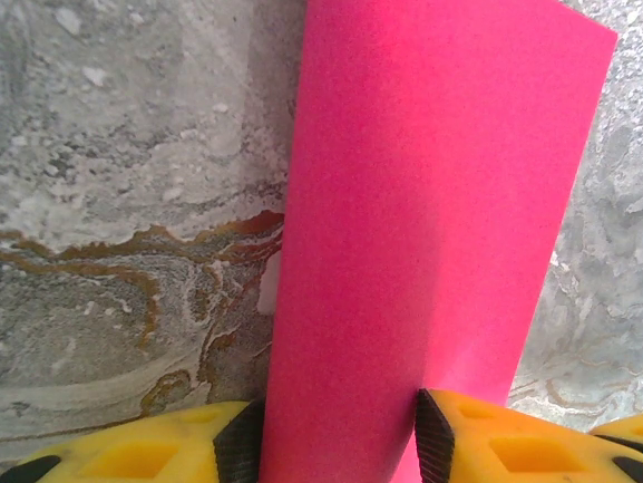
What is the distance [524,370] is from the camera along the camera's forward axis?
0.135m

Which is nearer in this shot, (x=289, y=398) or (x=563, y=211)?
(x=289, y=398)

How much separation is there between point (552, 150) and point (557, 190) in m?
0.012

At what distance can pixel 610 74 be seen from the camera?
0.360 feet

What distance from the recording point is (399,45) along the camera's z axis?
7.0 centimetres

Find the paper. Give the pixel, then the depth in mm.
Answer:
[432,181], 84 mm

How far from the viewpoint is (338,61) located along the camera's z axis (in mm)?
68

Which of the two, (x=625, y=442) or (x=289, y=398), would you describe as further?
(x=625, y=442)

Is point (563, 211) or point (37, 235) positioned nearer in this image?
point (37, 235)

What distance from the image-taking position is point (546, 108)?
0.100m

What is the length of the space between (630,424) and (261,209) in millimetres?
119

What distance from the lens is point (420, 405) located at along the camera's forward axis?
0.087 m

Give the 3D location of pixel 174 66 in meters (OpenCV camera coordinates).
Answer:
(-0.021, -0.025, 0.064)

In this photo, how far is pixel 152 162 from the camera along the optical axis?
0.218 feet

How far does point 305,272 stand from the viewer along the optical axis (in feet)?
0.252

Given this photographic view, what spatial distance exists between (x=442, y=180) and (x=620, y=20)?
2.64 inches

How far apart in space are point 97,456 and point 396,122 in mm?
69

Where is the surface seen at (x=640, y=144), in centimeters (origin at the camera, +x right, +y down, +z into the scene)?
(9.3, -2.8, 12.5)
